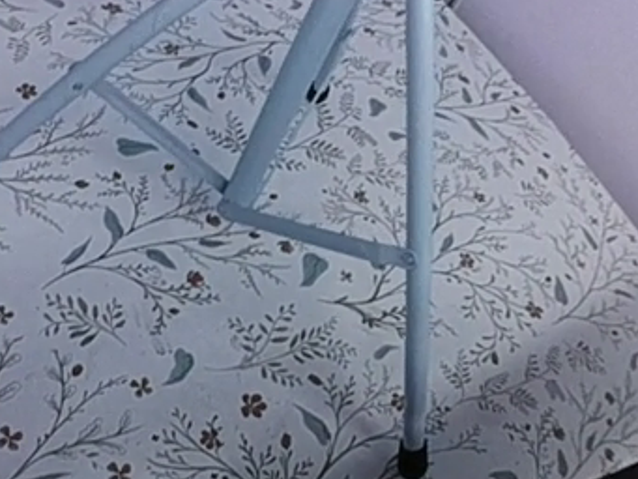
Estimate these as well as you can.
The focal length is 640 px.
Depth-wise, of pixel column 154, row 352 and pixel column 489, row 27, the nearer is pixel column 154, row 352.
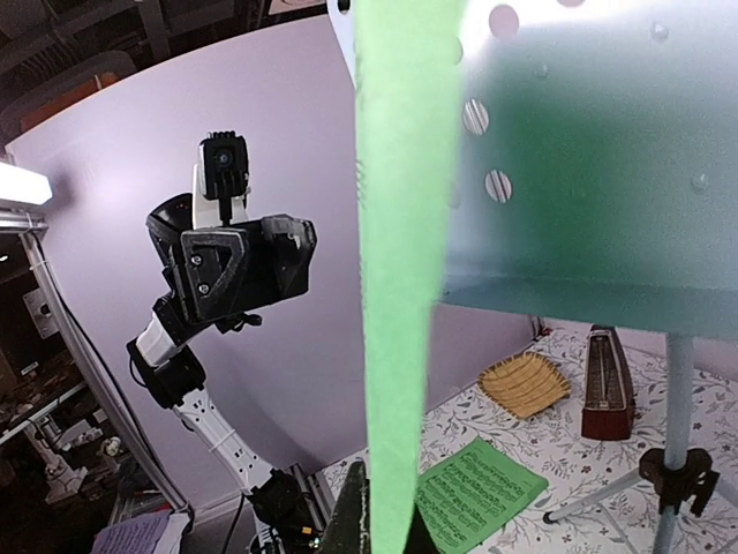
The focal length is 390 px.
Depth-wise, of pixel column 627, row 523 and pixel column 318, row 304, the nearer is pixel column 627, row 523.
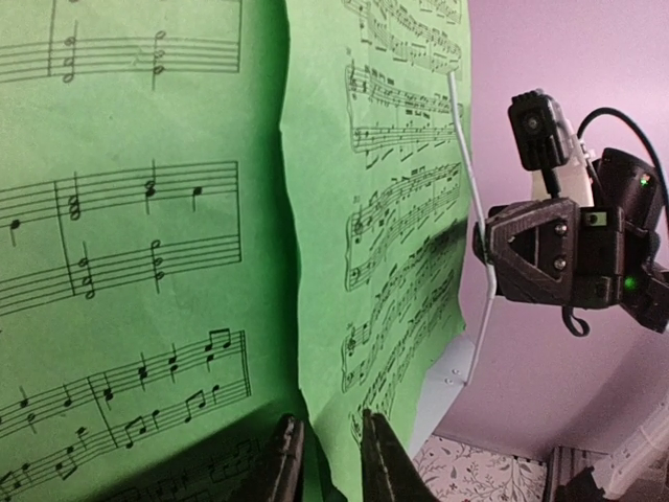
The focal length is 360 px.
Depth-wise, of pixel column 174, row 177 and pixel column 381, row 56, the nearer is pixel column 174, row 177.
